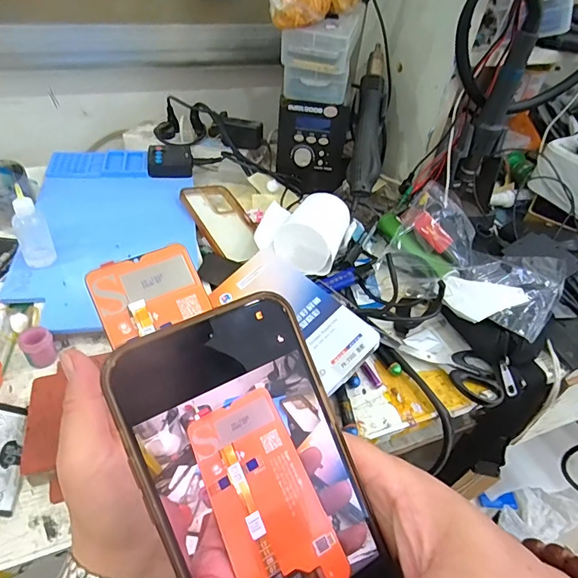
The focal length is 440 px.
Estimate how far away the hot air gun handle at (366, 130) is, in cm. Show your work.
Opposite edges: (380, 45), (358, 197)
Real size ≈ 23.6 cm
Size in the image = √((380 − 358)² + (197 − 45)²) = 154 px
Distance = focal length × real size / size in the image = 440 × 23.6 / 154 = 67.4 cm
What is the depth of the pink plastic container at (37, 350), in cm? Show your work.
Opposite edges: (29, 328), (48, 366)
Real size ≈ 4.5 cm
Size in the image = √((48 − 29)² + (366 − 328)²) = 42 px
Distance = focal length × real size / size in the image = 440 × 4.5 / 42 = 47.1 cm
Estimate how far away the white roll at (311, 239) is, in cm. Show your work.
Opposite edges: (341, 199), (291, 265)
Real size ≈ 11.2 cm
Size in the image = √((341 − 291)² + (265 − 199)²) = 83 px
Distance = focal length × real size / size in the image = 440 × 11.2 / 83 = 59.4 cm
